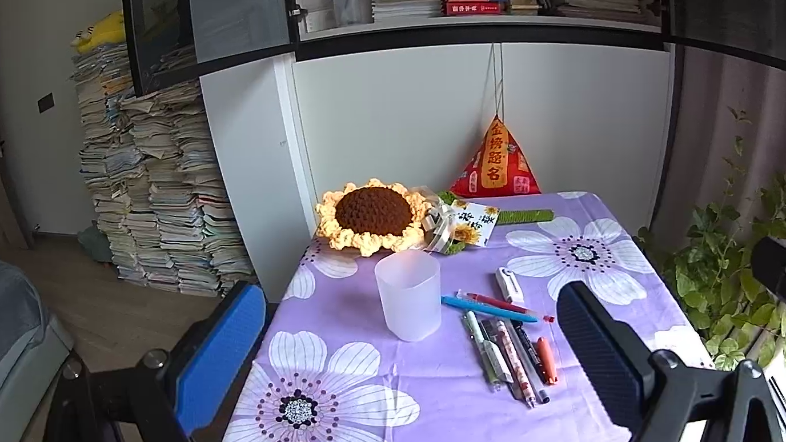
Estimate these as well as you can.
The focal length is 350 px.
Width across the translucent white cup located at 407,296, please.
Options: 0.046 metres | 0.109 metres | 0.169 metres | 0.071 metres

0.071 metres

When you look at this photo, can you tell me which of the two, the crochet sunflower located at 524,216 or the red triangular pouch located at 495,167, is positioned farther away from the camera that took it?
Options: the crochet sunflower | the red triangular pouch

the red triangular pouch

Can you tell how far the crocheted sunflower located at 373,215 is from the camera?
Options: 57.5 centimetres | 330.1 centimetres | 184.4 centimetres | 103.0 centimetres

57.5 centimetres

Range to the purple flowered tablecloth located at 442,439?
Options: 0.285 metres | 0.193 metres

0.285 metres

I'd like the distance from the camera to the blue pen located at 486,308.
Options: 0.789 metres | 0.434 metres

0.434 metres

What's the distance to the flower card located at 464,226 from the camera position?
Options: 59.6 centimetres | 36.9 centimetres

59.6 centimetres

